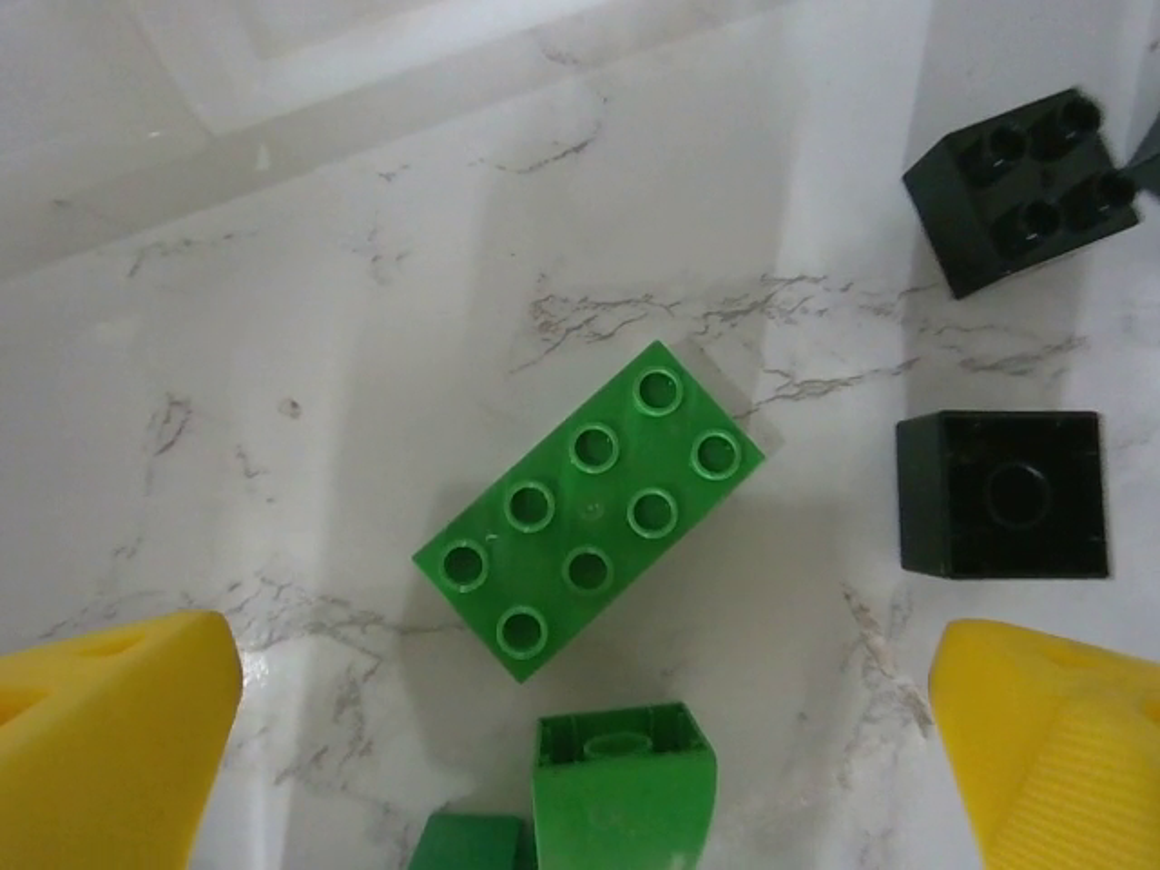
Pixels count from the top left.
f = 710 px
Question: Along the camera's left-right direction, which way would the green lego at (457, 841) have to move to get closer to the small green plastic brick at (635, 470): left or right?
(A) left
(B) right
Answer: B

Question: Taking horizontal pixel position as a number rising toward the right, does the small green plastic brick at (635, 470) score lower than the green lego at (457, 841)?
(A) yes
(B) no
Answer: B

